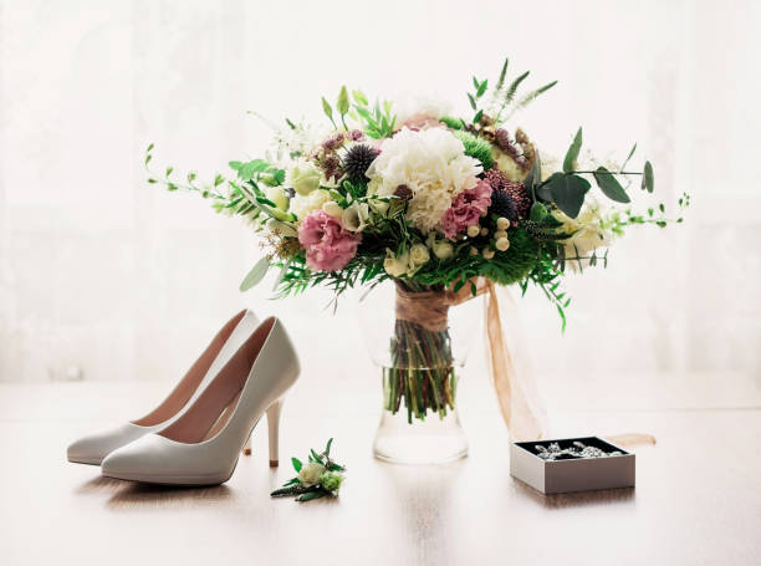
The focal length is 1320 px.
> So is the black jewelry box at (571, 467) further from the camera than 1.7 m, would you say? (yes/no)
No.
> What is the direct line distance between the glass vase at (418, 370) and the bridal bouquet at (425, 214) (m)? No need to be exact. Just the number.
0.2
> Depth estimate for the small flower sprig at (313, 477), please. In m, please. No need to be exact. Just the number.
1.2
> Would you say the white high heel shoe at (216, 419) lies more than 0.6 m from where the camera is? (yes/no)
Yes.
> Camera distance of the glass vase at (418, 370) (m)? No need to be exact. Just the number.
1.3
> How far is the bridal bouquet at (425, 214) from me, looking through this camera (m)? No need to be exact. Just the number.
1.2
